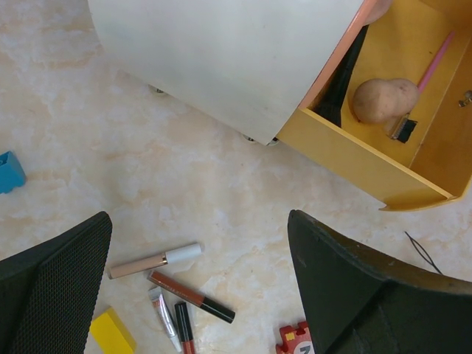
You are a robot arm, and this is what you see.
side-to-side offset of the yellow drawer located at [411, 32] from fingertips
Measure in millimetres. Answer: About 211 mm to the right, I think.
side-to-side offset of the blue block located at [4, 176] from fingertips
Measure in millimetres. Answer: About 214 mm to the left, I think.
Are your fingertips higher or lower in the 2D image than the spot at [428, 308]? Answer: In the 2D image, the fingertips appear higher than the spot at [428, 308].
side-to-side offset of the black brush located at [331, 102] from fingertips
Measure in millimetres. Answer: About 118 mm to the right, I think.
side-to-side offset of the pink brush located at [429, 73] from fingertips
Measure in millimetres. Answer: About 220 mm to the right, I think.
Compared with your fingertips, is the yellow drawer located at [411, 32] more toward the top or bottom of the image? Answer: The yellow drawer located at [411, 32] is nearer the top of the image than the fingertips.
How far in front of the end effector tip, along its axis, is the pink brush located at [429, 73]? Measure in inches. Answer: 7.4 in in the pointing direction.
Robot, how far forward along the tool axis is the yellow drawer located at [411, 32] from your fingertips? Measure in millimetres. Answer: About 231 mm.
